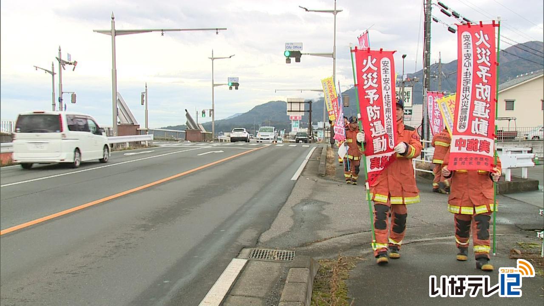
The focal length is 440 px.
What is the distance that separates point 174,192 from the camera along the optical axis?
396 inches

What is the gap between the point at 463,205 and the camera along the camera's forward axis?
4938 millimetres

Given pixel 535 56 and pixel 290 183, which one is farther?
pixel 535 56

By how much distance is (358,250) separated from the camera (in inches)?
227

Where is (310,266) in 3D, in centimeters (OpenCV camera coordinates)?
(39, 113, 440)

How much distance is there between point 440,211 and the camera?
855 centimetres

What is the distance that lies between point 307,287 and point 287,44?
86.7 ft

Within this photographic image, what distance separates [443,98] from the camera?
6883 mm

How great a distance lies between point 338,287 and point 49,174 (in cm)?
1135

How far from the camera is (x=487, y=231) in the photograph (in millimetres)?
4867

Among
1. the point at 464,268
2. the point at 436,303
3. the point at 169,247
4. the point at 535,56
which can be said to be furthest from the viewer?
the point at 535,56

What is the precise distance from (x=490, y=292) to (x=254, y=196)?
20.3 ft

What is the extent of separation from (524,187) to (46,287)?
11.6 meters

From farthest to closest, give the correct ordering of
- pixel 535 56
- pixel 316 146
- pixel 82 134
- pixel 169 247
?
pixel 316 146 → pixel 535 56 → pixel 82 134 → pixel 169 247

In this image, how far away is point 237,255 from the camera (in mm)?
5621

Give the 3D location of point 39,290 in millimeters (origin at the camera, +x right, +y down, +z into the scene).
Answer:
(-2412, 1430, 4559)

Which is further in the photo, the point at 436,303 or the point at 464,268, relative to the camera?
the point at 464,268

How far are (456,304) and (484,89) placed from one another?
7.65ft

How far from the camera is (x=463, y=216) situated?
5008 mm

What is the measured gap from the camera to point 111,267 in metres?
5.16

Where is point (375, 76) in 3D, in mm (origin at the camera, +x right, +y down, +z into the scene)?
(1184, -874, 5012)

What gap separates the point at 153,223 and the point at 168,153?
14.2 m

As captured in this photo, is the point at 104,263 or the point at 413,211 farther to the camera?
the point at 413,211
